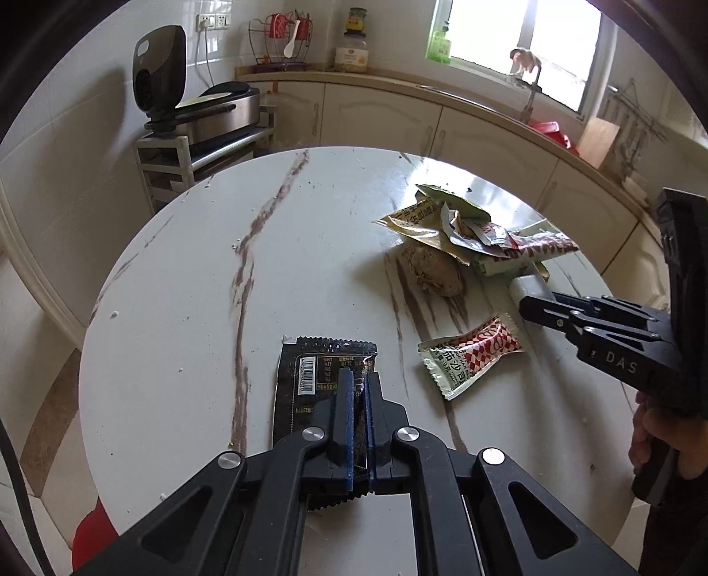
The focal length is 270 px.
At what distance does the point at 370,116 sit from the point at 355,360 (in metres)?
0.915

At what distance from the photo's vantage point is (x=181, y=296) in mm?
177

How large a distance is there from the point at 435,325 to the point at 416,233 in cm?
6.9

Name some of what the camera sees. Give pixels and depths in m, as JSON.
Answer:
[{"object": "round marble table", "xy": [186, 275], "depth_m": 0.190}, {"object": "flat black foil wrapper", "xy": [310, 377], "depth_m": 0.148}]

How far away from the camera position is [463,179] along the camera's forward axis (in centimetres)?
36.5

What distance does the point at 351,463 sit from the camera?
71 millimetres

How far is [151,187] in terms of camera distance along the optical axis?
26.30 inches

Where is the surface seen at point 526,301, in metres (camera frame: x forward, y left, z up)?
(0.177, -0.125, 0.007)

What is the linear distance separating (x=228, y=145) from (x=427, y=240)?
30.03 inches

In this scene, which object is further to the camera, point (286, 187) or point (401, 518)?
point (286, 187)

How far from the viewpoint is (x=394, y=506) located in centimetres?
11.3

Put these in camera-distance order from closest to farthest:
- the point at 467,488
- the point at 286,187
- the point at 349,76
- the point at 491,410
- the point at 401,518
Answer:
1. the point at 467,488
2. the point at 401,518
3. the point at 491,410
4. the point at 286,187
5. the point at 349,76

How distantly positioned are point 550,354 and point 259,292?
8.91 inches

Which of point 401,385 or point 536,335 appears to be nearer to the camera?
point 401,385

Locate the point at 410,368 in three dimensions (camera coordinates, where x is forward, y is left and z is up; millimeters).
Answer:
(163, -33, -34)

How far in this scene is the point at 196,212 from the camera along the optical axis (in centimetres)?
24.4

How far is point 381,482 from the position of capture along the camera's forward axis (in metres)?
0.065

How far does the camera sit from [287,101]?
0.802 metres
